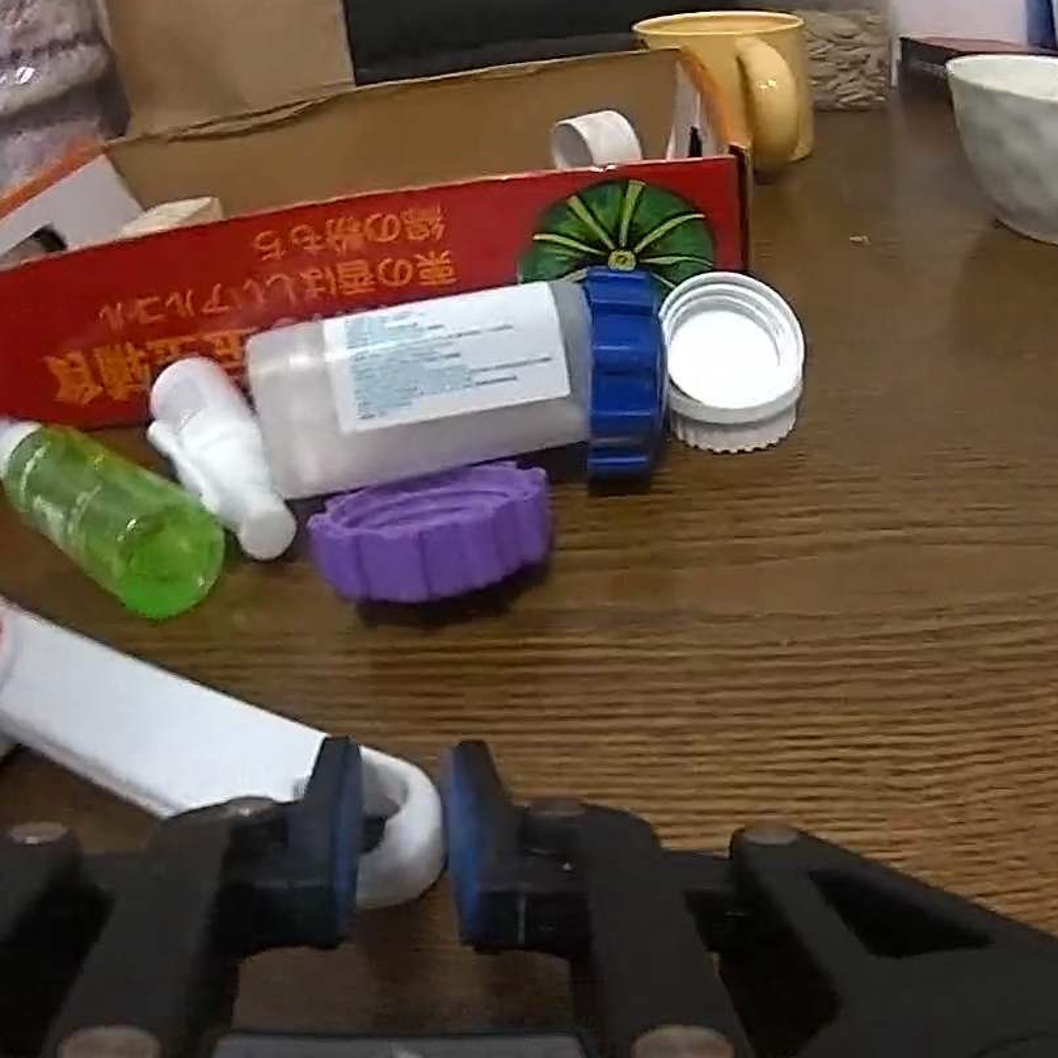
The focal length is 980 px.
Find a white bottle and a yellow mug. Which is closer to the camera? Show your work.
White bottle: pixel (401, 391), depth ~ 22.9 cm
Yellow mug: pixel (751, 54), depth ~ 41.3 cm
Comparison: 22.9 < 41.3
Closer: white bottle
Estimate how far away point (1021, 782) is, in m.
0.151
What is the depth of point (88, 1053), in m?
0.055
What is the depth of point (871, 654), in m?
0.187
